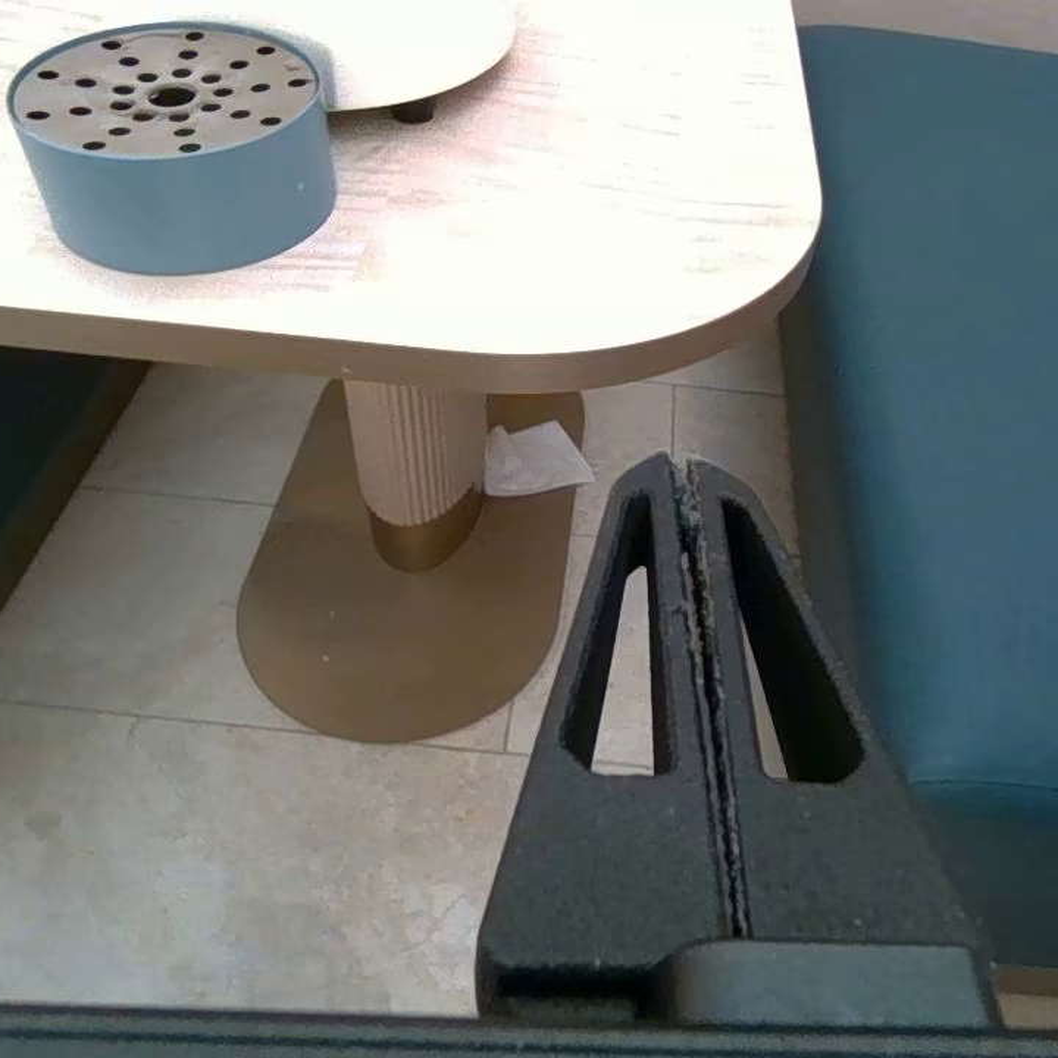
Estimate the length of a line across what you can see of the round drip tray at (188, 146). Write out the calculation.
Actual size ~ 11.2 cm
Edges: (30, 167), (328, 129)
Size in pixels = sqrt((328 - 30)**2 + (167 - 129)**2) = 300 px
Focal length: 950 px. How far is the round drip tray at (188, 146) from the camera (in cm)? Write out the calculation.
Distance from the camera = focal length * actual size / size in pixels = 950 * 11.2 / 300 = 35.5 cm
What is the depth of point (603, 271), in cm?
39.7
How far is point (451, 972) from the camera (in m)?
0.882
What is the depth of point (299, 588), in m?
1.142
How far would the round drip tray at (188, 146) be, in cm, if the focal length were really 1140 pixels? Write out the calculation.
Distance from the camera = focal length * actual size / size in pixels = 1140 * 11.2 / 300 = 42.6 cm
